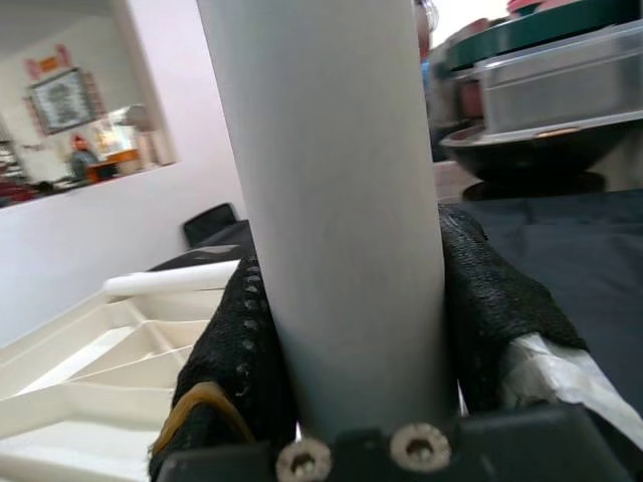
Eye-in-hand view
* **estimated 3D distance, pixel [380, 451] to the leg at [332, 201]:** 4 centimetres.
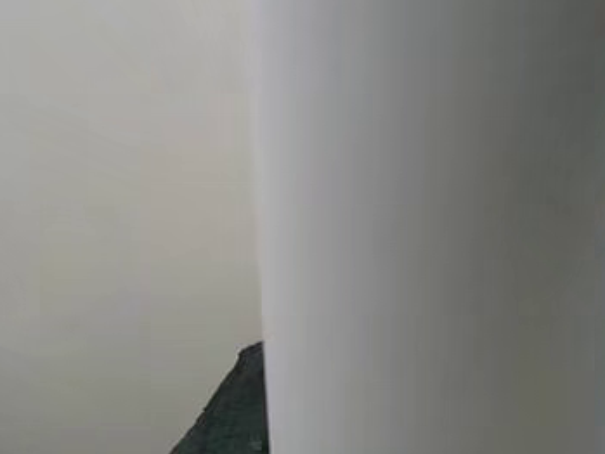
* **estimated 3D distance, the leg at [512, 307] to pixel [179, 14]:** 42 centimetres.
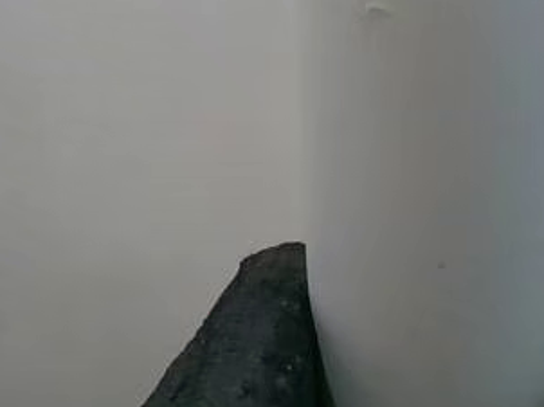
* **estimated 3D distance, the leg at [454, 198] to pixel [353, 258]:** 1 centimetre.
